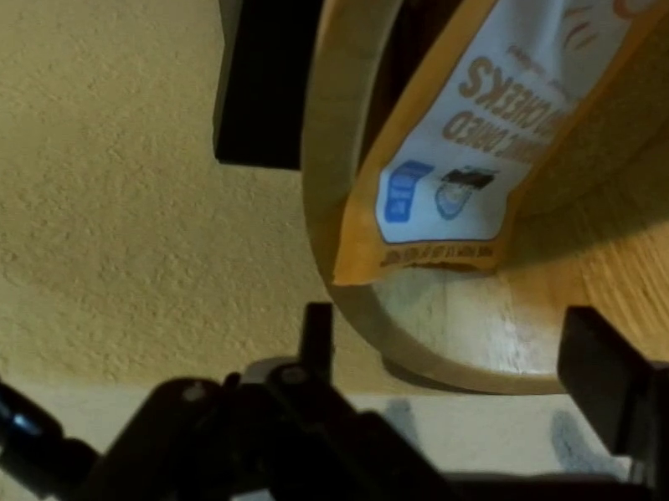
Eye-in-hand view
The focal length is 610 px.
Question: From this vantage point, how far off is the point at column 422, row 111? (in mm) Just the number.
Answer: 169

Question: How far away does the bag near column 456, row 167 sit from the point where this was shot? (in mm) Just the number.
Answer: 204

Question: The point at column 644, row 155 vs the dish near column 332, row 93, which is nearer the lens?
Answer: dish near column 332, row 93

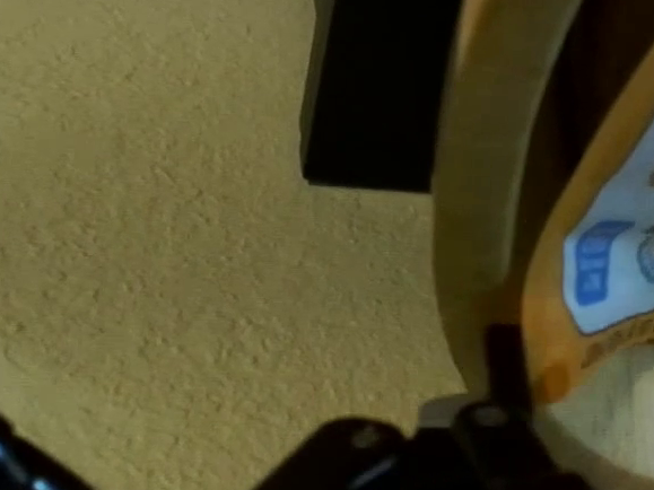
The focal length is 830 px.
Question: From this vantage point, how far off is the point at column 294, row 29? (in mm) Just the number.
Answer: 411

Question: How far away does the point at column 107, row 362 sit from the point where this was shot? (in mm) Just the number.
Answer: 259

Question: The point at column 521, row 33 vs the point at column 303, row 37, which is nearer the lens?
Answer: point at column 521, row 33

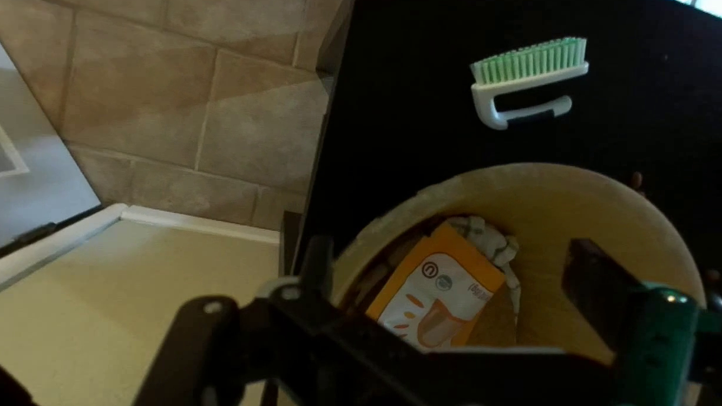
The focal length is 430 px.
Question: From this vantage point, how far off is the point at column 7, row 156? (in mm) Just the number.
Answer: 829

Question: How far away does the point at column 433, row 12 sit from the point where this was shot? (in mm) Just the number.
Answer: 388

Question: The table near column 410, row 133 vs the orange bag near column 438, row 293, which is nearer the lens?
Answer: orange bag

